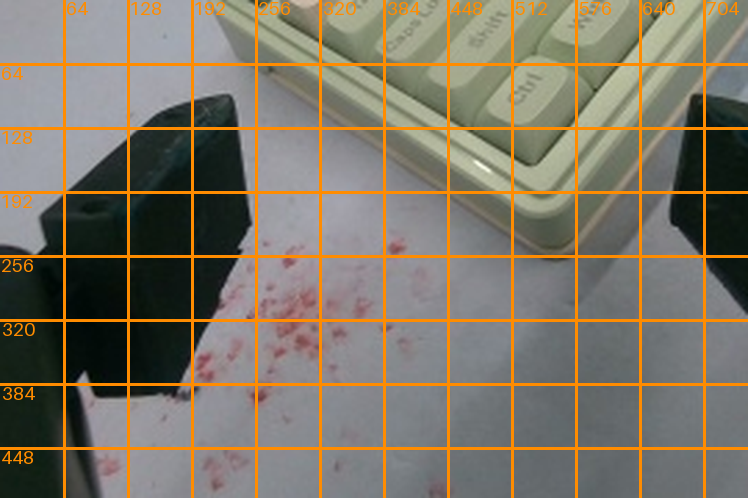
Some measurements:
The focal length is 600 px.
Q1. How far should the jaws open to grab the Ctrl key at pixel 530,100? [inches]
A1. 0.7 in

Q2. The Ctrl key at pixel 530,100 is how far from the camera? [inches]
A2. 5.1 in

